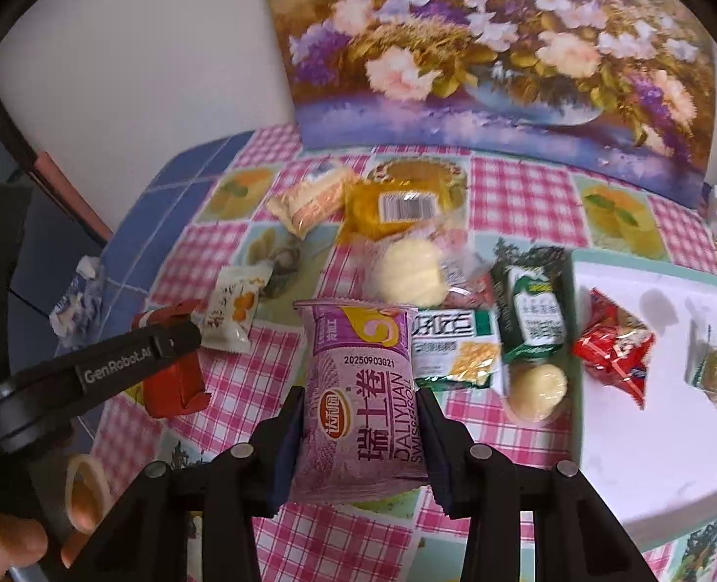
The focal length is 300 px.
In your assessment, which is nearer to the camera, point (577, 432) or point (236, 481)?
point (236, 481)

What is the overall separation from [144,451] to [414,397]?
294mm

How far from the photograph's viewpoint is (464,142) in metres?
0.32

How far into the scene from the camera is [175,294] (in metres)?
0.32

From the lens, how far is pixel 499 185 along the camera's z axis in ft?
0.92

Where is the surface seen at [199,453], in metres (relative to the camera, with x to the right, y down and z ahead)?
(-0.140, 0.139, 0.206)

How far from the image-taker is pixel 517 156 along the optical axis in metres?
0.30

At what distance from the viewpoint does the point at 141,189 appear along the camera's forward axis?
0.77 metres

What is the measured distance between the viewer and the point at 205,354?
0.26 m

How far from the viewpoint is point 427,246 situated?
20.6cm

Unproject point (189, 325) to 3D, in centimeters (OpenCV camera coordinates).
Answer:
(-10.3, 1.9, 16.2)

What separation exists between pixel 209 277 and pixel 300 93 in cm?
27.0

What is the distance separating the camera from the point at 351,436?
0.09m

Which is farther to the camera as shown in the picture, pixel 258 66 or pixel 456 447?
pixel 258 66

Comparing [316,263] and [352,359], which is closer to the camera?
[352,359]

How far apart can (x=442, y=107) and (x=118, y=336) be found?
1.206ft

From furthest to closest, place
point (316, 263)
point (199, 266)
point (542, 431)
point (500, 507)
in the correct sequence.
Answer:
point (199, 266), point (316, 263), point (542, 431), point (500, 507)

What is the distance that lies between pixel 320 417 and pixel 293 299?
18.2 centimetres

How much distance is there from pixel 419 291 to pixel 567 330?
121 millimetres

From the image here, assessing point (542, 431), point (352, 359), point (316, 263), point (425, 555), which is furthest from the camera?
point (316, 263)

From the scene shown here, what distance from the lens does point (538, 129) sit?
26.6 cm

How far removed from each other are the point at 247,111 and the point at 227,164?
133 mm

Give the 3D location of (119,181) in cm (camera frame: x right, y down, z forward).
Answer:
(-84.1, -41.3, 76.3)
